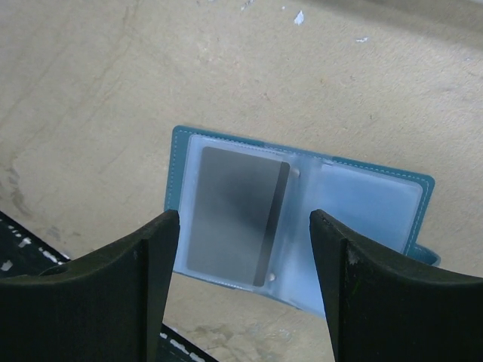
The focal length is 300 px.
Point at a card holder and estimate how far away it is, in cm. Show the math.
Position in the image: (245, 195)
Edges: (284, 302), (314, 153)
Size in pixels = √((314 - 284)² + (302 - 153)²) = 152 px
Real size ≈ 10.0 cm
Depth = focal length × real size / size in pixels = 300 × 10.0 / 152 = 19.7 cm
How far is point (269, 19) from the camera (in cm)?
16.9
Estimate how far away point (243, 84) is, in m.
0.18
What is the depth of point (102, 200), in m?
0.21
